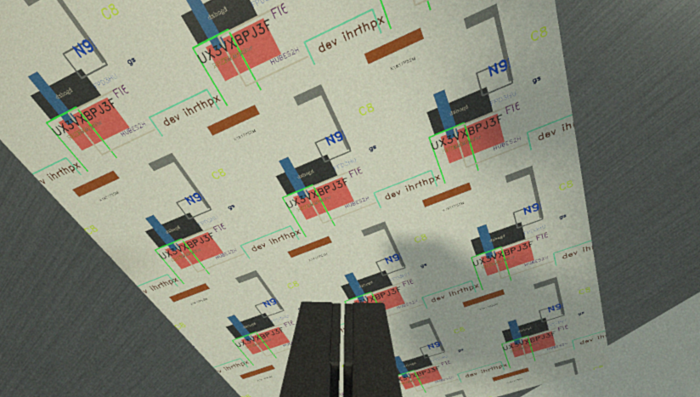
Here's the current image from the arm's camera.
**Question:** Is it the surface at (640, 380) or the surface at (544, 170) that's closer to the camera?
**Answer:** the surface at (544, 170)

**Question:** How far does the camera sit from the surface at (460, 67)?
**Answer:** 0.145 m

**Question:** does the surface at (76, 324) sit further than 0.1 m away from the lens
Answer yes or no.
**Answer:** yes

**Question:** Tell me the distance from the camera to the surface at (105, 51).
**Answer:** 0.138 m

